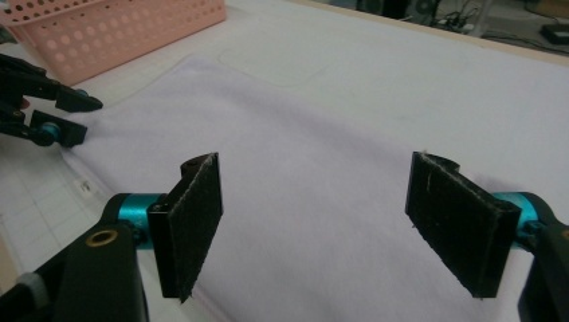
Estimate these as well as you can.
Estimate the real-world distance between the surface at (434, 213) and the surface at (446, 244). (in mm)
10 mm.
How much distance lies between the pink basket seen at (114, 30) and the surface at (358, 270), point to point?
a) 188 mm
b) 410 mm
b)
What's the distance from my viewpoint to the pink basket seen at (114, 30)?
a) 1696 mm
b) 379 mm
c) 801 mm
b)
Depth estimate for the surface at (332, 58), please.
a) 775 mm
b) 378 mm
b)
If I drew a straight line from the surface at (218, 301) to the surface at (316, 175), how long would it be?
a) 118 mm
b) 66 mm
a)
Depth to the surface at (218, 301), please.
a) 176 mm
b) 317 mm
a)
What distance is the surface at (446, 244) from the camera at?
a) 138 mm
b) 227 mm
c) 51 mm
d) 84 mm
d)
